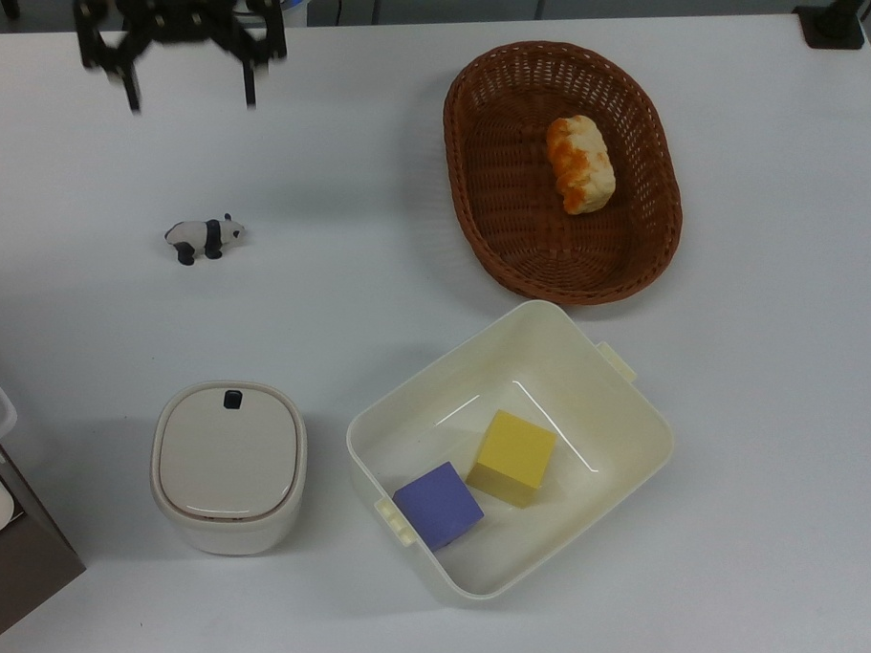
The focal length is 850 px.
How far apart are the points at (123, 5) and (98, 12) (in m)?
0.021
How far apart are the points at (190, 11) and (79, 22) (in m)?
0.078
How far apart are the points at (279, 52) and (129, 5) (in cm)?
11.0
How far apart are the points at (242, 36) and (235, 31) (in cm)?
1.6
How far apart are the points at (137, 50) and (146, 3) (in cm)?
3.6
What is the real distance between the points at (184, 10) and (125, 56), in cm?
5.8
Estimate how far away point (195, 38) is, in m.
0.611
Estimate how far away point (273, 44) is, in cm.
61.8
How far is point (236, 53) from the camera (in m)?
0.622
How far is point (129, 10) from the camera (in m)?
0.588
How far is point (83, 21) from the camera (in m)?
0.591
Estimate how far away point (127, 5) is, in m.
0.584
